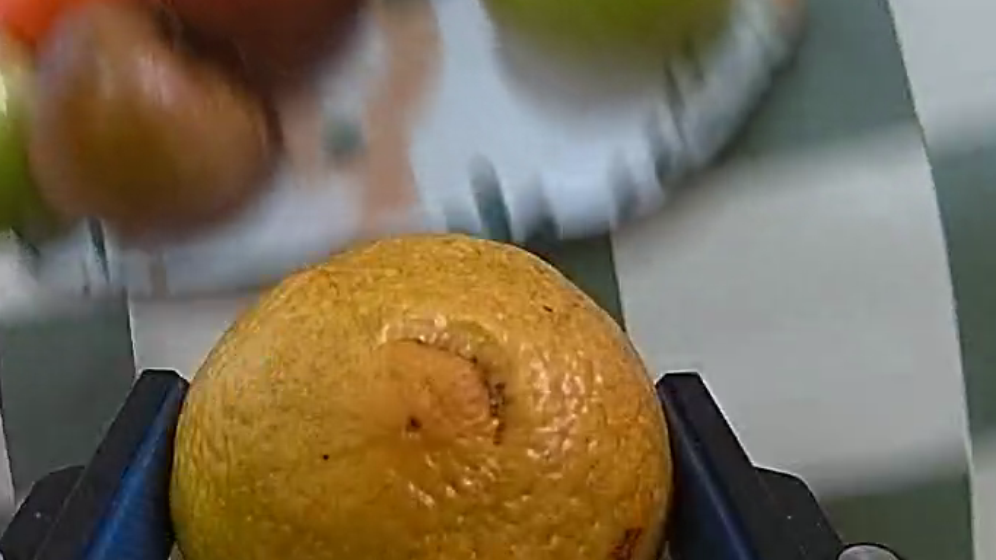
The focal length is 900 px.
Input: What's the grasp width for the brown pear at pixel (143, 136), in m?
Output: 0.064 m
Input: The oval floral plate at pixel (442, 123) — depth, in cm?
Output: 23.1 cm
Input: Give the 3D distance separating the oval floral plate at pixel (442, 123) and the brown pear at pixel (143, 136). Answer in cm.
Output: 7.6 cm
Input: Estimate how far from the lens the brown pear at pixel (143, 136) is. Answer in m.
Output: 0.208 m
